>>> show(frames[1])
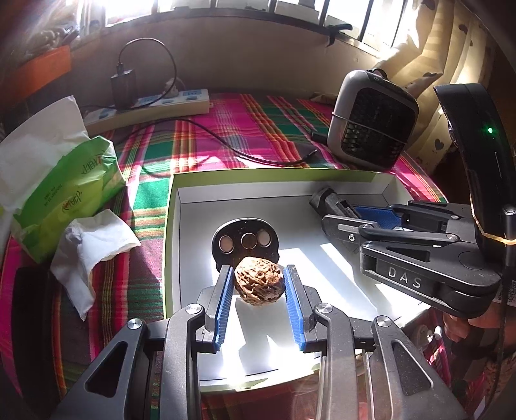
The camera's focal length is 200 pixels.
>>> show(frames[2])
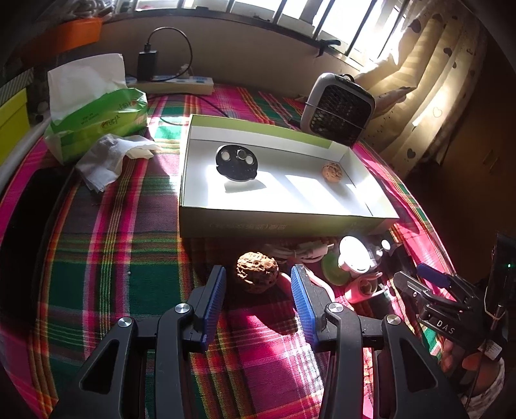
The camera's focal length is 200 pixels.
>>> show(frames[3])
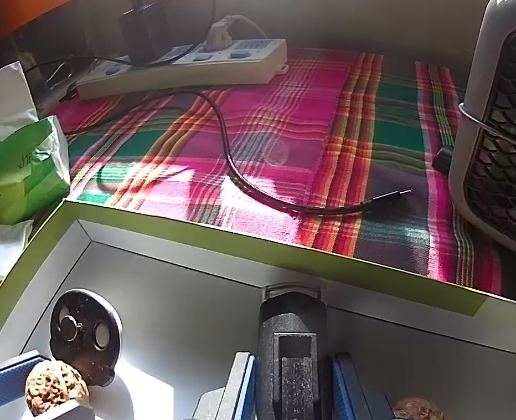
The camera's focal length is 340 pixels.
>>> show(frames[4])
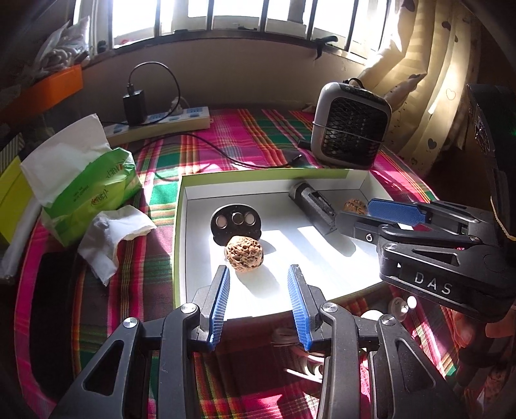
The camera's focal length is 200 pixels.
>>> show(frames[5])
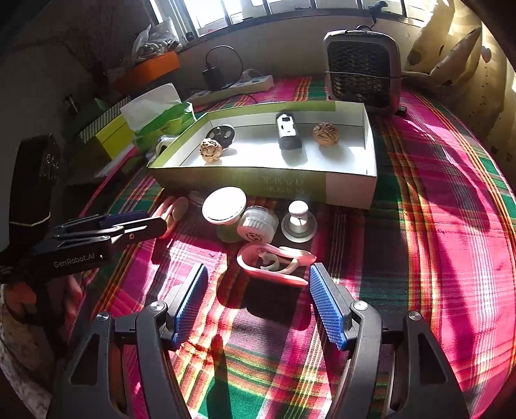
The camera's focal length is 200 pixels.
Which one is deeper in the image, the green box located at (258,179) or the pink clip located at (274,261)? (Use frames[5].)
The green box
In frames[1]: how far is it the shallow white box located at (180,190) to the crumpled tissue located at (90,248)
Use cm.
Approx. 8.7 centimetres
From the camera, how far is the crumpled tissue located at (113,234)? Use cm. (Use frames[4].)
Approx. 14.6 centimetres
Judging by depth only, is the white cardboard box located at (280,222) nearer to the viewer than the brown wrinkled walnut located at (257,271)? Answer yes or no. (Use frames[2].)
No
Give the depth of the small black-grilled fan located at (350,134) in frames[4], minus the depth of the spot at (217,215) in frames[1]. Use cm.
8.4 centimetres
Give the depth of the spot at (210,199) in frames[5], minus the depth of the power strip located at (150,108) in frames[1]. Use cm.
-9.9 centimetres
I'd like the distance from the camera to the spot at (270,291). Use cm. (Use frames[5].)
Approx. 12.6 centimetres
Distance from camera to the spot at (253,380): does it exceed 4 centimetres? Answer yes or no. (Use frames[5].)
Yes
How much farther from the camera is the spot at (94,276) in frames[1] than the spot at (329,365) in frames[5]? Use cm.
2.9 centimetres
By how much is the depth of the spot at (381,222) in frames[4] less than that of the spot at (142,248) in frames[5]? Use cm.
7.1 centimetres
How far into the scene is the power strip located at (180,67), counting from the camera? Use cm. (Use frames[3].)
Approx. 32.0 centimetres
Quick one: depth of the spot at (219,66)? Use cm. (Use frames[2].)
Approx. 42.8 centimetres
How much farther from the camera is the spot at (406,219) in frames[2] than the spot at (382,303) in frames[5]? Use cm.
18.4 centimetres
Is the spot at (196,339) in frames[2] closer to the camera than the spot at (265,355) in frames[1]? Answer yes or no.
Yes
